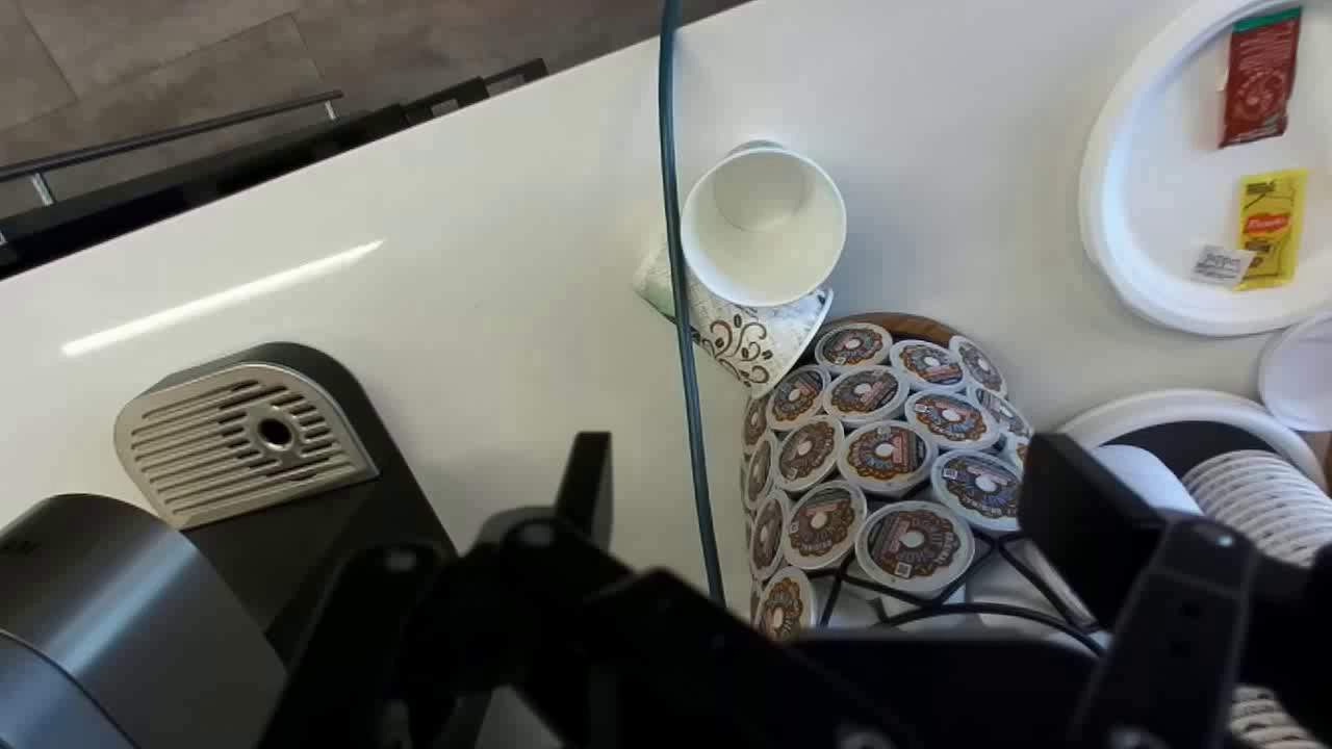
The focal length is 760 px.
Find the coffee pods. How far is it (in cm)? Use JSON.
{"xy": [884, 458], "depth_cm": 39.1}
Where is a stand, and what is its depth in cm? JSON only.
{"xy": [896, 327], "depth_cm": 51.9}
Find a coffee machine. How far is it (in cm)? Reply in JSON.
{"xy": [147, 603], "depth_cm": 36.5}
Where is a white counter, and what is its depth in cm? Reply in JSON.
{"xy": [501, 301], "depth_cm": 56.1}
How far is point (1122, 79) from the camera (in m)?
0.462
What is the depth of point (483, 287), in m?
0.558
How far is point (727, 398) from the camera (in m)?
0.581
